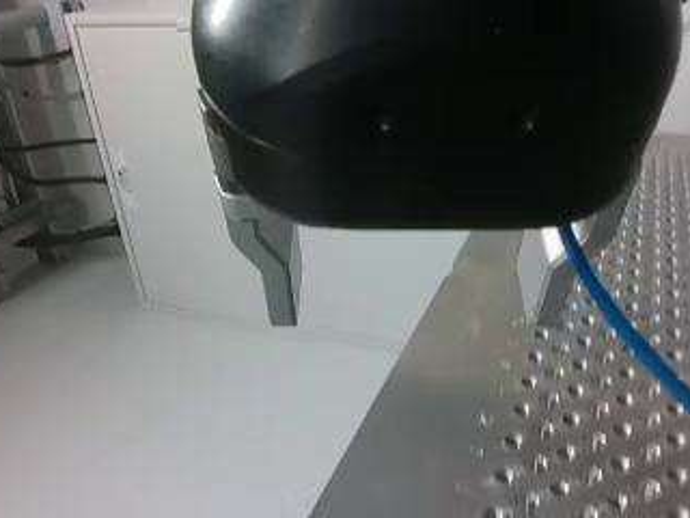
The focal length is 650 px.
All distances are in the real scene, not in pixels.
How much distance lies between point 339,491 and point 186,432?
3.568ft

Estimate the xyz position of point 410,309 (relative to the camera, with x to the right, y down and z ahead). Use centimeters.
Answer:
(13.7, 10.6, 135.8)

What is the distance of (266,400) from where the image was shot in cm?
132.9

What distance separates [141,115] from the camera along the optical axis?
4.645 feet

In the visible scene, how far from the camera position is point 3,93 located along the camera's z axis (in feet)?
5.580

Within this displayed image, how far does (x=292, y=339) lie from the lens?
150.7cm

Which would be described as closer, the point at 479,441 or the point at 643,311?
the point at 479,441

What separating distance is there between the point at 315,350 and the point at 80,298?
69.4cm

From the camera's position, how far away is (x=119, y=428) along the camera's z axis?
128.3 centimetres

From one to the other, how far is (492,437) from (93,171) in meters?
1.733

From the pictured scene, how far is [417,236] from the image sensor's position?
1.270 meters

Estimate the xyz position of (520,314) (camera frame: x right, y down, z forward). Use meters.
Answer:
(0.093, 0.029, 0.343)

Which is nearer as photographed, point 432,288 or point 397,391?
point 397,391

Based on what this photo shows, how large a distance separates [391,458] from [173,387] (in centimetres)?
120.3

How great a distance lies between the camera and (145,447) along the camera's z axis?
1230mm

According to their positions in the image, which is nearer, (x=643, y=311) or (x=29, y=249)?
(x=643, y=311)

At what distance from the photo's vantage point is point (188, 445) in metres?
1.226

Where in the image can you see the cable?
(656, 374)
